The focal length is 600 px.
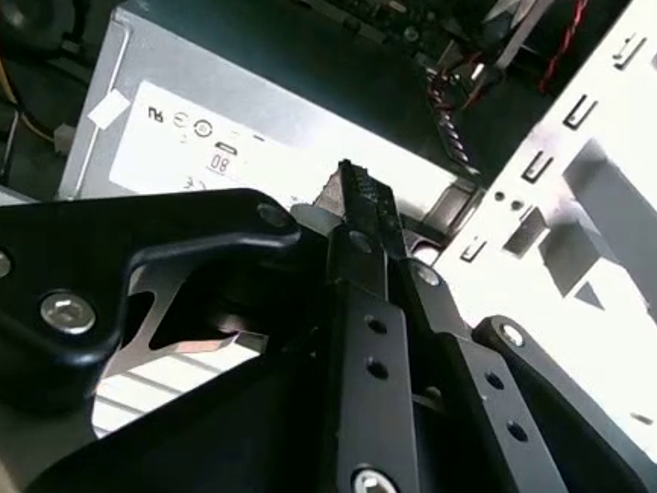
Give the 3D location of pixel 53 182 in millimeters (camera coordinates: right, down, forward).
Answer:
(-114, -26, 245)

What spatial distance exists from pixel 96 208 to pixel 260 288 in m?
0.03

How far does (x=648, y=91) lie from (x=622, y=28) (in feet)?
0.68

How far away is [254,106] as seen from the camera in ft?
0.68

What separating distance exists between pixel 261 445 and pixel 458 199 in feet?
0.54

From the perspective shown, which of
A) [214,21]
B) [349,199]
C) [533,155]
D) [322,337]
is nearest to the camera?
[322,337]

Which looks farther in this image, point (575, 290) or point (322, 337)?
point (575, 290)

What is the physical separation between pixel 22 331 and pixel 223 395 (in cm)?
2.6

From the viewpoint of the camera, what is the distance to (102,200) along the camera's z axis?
96 mm

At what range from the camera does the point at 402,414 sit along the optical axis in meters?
0.08

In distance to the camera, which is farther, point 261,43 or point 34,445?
point 261,43

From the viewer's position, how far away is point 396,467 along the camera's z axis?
7.0cm

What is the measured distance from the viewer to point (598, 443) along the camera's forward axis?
0.321ft

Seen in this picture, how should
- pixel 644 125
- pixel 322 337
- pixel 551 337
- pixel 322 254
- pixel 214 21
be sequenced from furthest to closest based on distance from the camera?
pixel 551 337, pixel 644 125, pixel 214 21, pixel 322 254, pixel 322 337

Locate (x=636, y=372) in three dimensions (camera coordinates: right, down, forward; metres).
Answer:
(0.245, 0.100, 0.483)

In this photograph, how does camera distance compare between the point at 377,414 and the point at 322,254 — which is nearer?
the point at 377,414

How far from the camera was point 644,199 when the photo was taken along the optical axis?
13.44 inches

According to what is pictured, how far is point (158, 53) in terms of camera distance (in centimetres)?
19.7

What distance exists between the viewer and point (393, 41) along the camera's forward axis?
33.3 centimetres

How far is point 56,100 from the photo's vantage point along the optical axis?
1.082ft

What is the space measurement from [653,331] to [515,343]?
0.40 m

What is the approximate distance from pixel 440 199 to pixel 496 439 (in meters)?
0.15

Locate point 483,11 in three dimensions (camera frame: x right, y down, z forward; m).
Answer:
(0.064, -0.098, 0.250)
